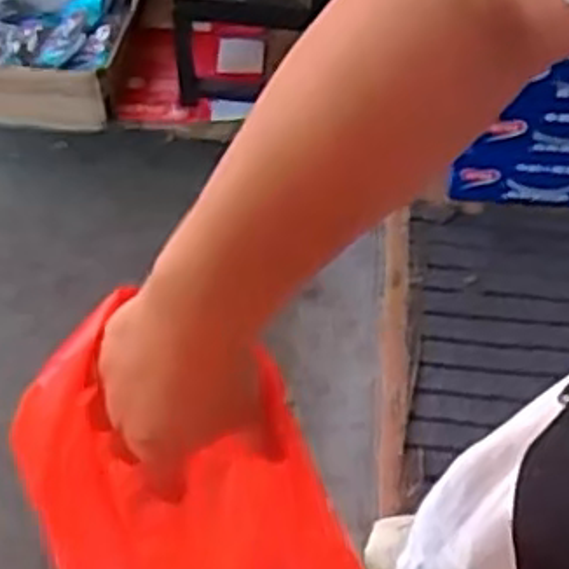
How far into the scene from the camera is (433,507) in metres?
0.97

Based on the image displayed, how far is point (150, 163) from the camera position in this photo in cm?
153.9

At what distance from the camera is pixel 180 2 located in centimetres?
132.9

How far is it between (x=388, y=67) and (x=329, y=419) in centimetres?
107.6

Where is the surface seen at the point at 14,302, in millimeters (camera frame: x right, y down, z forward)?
(-413, 23, 1532)

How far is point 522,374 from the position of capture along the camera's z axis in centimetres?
138.0

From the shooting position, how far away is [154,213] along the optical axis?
1.52 metres

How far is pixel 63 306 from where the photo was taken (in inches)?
57.17

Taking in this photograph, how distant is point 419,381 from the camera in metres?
1.35

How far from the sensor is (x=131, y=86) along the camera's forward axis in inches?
62.10

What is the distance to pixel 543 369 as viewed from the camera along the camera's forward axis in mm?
1383

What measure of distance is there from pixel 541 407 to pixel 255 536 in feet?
0.76

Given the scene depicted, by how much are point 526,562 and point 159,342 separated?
0.729 feet

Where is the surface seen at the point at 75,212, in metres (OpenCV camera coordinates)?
(-0.328, -0.118, 1.548)

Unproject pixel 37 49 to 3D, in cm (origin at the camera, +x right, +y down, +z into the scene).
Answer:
(-38.2, -36.3, 148.2)

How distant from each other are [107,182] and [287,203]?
1.20 meters
